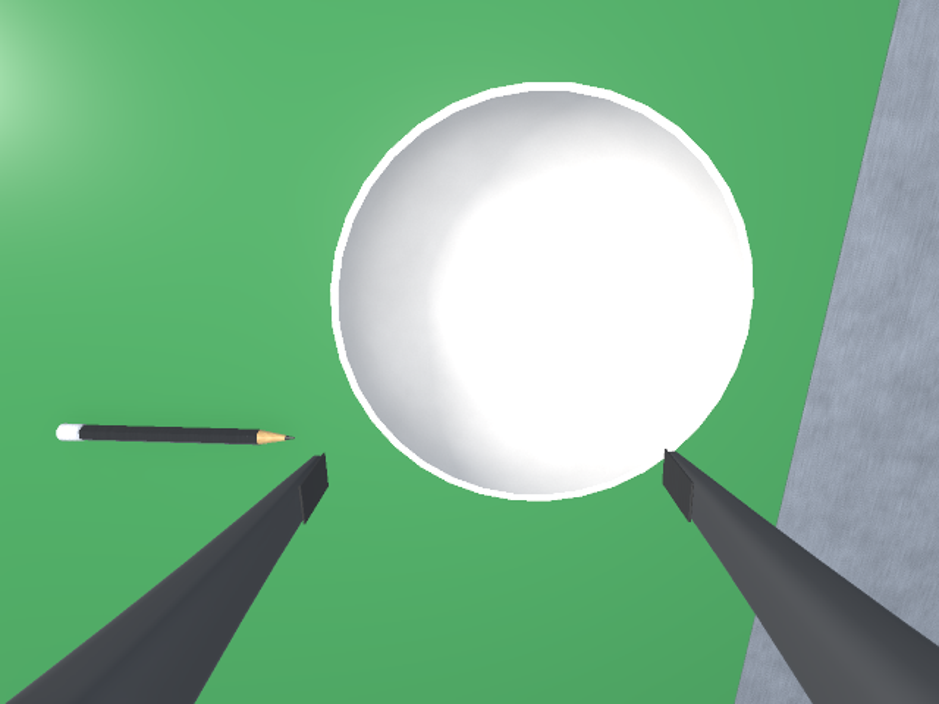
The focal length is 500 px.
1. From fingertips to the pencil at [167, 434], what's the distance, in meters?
Around 0.211 m.
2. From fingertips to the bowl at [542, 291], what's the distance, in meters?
Around 0.127 m.
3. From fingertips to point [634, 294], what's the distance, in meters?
Around 0.138 m.
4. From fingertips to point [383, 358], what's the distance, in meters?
Around 0.100 m.
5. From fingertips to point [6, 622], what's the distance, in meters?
Around 0.366 m.
